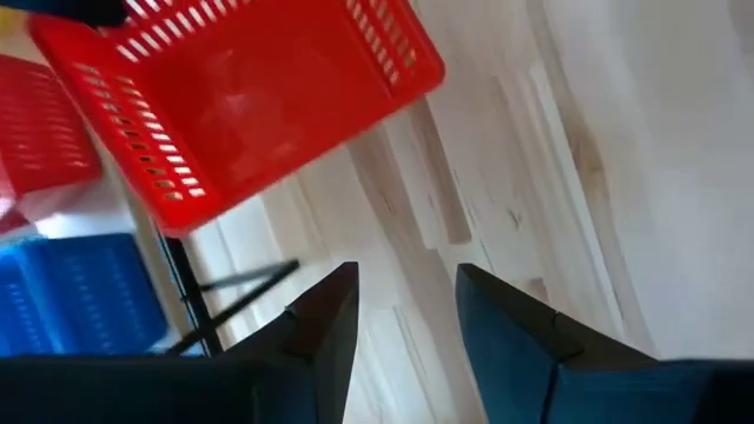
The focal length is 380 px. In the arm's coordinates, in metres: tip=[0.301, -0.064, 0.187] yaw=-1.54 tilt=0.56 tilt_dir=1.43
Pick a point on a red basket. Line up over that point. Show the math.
Red basket: at (48, 154)
Where the gripper would land: (541, 180)
Error right in the image ≈ -0.296 m
Error up in the image ≈ 0.020 m
Image right, in the arm's axes = (cos(yaw), sin(yaw)) = (cos(-1.54), sin(-1.54)) = (0.031, -1.000)
Image up, in the arm's axes = (-sin(yaw), cos(yaw)) = (1.000, 0.031)
Move = error right × image right + error up × image up = -0.296 × (0.031, -1.000) + 0.020 × (1.000, 0.031) = (0.011, 0.297) m
New position = tip + move = (0.301, -0.064) + (0.011, 0.297) = (0.312, 0.233) m
Length of the move = √(0.011² + 0.297²) = 0.297 m
Lined up before the move (within 0.02 m)? 0.297 ≥ 0.02, so no
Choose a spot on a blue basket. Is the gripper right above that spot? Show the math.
Blue basket: at (79, 305)
Where the gripper would land: (541, 180)
Error right in the image ≈ -0.256 m
Error up in the image ≈ -0.080 m
Image right, in the arm's axes = (cos(yaw), sin(yaw)) = (cos(-1.54), sin(-1.54)) = (0.031, -1.000)
Image up, in the arm's axes = (-sin(yaw), cos(yaw)) = (1.000, 0.031)
Move = error right × image right + error up × image up = -0.256 × (0.031, -1.000) + (-0.080) × (1.000, 0.031) = (-0.088, 0.254) m
New position = tip + move = (0.301, -0.064) + (-0.088, 0.254) = (0.213, 0.190) m
Length of the move = √((-0.088)² + 0.254²) = 0.269 m
Lined up (within 0.02 m)? 0.269 ≥ 0.02, so no
